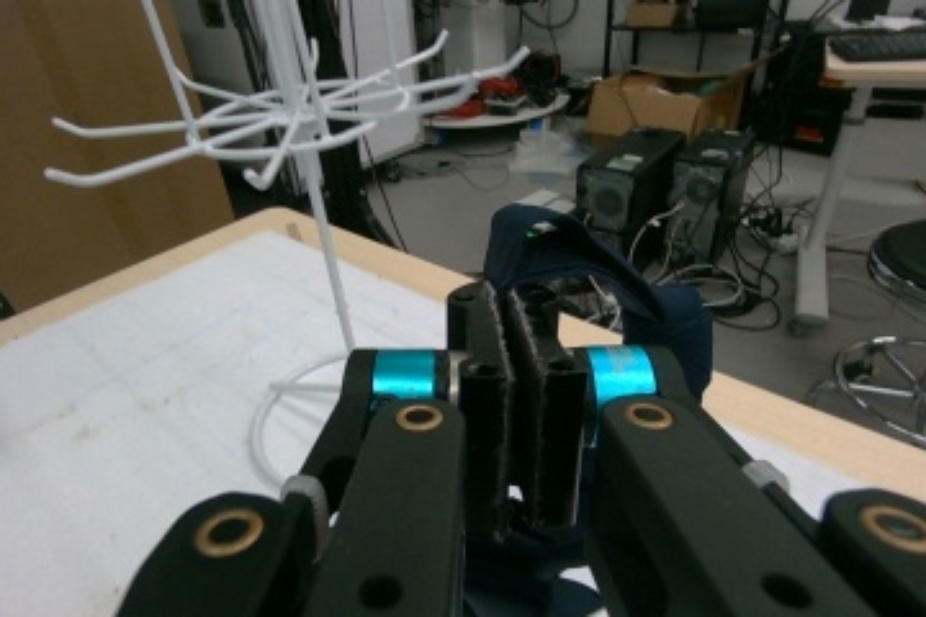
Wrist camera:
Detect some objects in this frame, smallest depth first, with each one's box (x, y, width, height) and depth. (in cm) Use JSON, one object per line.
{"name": "black computer tower", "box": [576, 129, 111, 138], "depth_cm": 148.1}
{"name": "black computer tower", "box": [666, 129, 90, 136], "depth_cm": 152.7}
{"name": "cardboard box", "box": [586, 59, 178, 80], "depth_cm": 221.9}
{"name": "black computer tower", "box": [754, 21, 97, 136], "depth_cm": 237.4}

